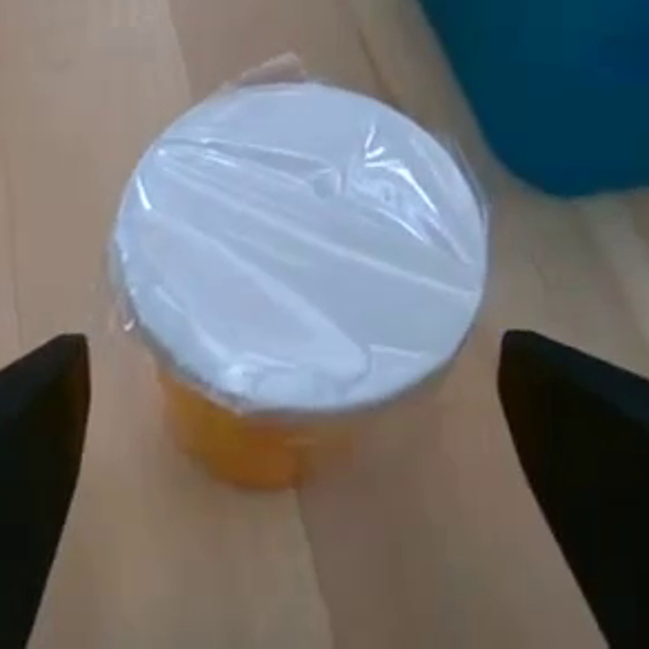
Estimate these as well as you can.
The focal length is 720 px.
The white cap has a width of 4.7 cm.
